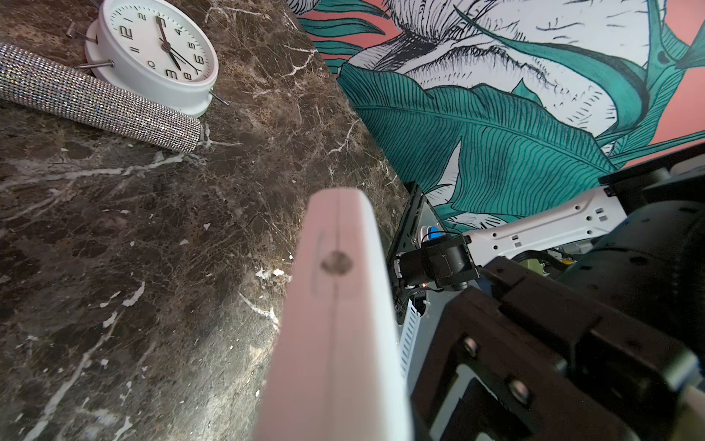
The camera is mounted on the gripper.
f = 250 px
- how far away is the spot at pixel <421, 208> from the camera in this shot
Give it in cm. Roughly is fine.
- Close to 69 centimeters.
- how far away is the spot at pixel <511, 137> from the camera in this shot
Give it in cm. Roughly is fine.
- Close to 58 centimeters.
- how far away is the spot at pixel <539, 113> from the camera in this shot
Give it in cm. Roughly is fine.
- Close to 54 centimeters.
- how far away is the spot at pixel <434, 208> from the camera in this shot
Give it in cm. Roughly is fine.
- Close to 76 centimeters.
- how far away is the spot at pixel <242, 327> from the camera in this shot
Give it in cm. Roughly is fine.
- Close to 27 centimeters.
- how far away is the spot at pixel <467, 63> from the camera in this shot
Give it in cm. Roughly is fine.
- Close to 54 centimeters.
